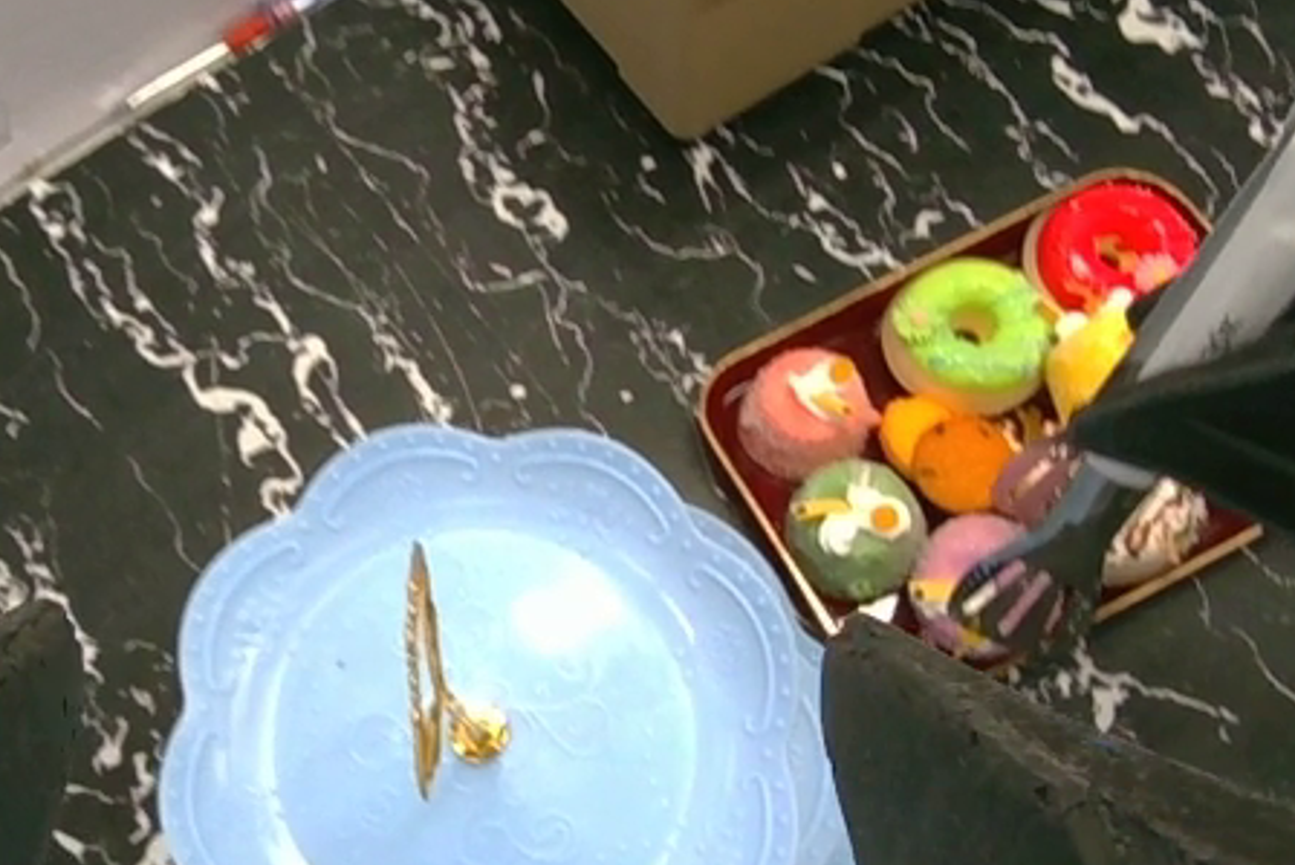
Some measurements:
Query: which way would the green donut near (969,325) have to go, left or right, to be in the middle of the frame horizontally? Return JSON.
Result: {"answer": "left"}
Query: Fingers open to 3 centimetres. Is the green donut too wide for them? Return JSON.
Result: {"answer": true}
